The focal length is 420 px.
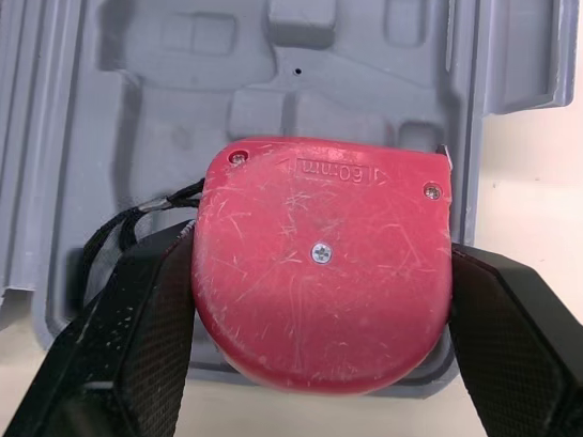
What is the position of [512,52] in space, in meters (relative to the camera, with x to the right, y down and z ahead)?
(0.061, -0.045, 0.113)

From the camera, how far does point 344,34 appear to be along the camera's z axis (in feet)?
0.43

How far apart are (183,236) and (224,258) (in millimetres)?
11

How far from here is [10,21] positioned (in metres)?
0.12

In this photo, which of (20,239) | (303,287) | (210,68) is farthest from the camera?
(210,68)

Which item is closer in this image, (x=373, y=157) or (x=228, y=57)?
(x=373, y=157)

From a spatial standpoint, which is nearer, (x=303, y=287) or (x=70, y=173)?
(x=303, y=287)

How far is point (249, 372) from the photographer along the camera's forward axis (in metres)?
0.08

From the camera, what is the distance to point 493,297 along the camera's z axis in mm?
77

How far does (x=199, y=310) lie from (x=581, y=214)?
0.424 ft

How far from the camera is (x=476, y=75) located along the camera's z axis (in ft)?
0.38

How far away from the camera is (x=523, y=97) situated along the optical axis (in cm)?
10.9

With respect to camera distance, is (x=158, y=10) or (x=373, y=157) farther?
(x=158, y=10)

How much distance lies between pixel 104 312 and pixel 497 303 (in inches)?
2.65

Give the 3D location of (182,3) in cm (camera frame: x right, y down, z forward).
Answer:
(-3.6, -7.0, 13.4)

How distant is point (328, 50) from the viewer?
130mm

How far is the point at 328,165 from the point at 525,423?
0.201 ft

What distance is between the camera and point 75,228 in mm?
116

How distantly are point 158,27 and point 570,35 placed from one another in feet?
0.39

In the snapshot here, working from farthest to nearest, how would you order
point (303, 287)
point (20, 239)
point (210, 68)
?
point (210, 68) > point (20, 239) > point (303, 287)

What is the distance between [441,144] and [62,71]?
0.371ft

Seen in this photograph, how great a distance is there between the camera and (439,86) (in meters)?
0.13

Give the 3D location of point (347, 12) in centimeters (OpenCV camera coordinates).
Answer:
(1.8, -6.5, 13.1)
